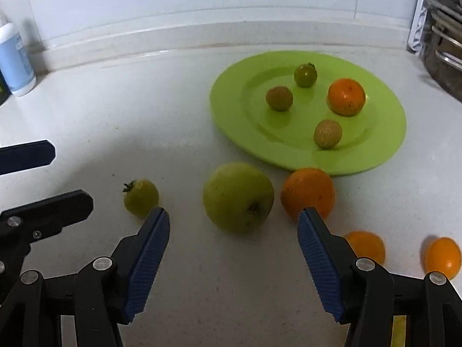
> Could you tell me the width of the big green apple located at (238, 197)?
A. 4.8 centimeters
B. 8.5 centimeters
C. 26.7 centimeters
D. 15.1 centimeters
A. 4.8 centimeters
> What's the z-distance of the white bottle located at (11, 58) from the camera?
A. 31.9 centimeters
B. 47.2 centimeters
A. 31.9 centimeters
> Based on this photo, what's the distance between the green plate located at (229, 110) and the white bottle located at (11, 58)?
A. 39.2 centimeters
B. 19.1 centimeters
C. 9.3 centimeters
A. 39.2 centimeters
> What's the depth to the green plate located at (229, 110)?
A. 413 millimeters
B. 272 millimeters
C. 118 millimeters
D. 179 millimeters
B. 272 millimeters
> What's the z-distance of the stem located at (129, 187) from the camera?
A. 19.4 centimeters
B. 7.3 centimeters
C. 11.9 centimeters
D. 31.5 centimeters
A. 19.4 centimeters
